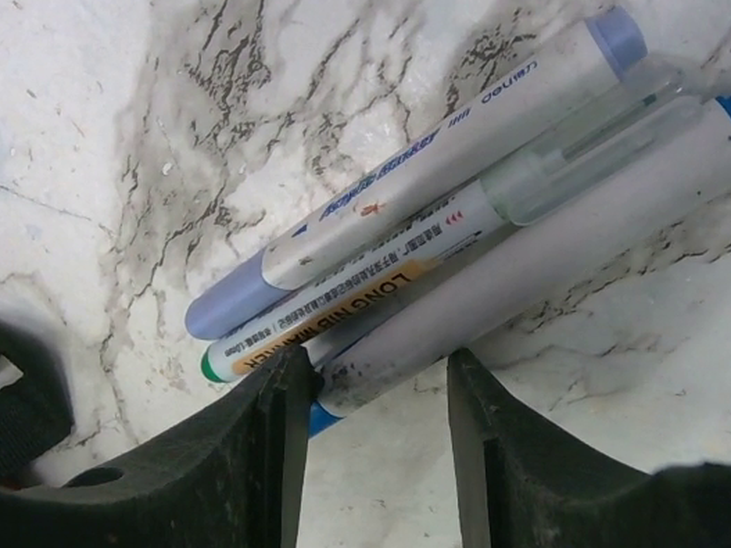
<question>Give a pixel on a blue-capped pen, and its distance along the optical axis in mm.</question>
<answer>column 586, row 226, 115 millimeters</answer>
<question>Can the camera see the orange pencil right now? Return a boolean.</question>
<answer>false</answer>
